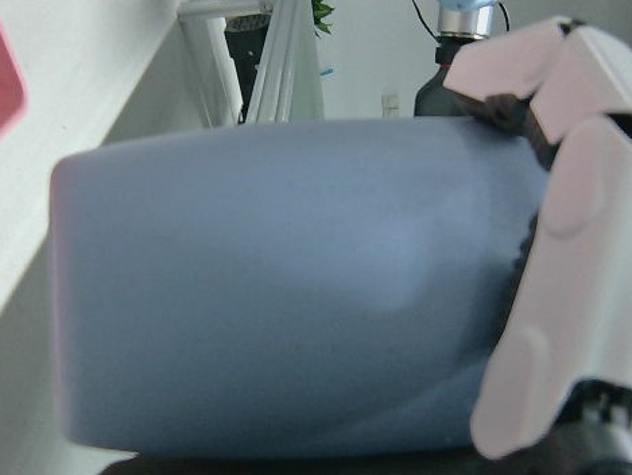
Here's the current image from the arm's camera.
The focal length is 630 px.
- closer to camera (pixel (55, 46) vs pixel (491, 223)): pixel (491, 223)
- pixel (177, 47) depth estimate (mm): 922
- pixel (367, 138) camera depth (mm): 108
- pixel (104, 317) ↔ pixel (177, 47) distance (mm): 892
- which farther pixel (12, 331) or pixel (372, 158): pixel (12, 331)
- pixel (104, 317) depth (from camera) (mm): 96
- pixel (55, 46) to pixel (367, 138) dist (mm): 537
